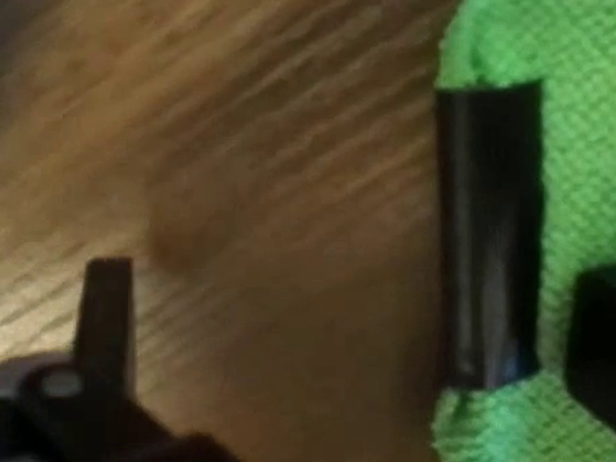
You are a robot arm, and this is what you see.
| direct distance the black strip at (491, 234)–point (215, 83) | 2 inches |
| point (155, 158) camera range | 7 inches |
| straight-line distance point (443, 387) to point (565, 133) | 2 inches |
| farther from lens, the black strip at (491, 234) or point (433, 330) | point (433, 330) |
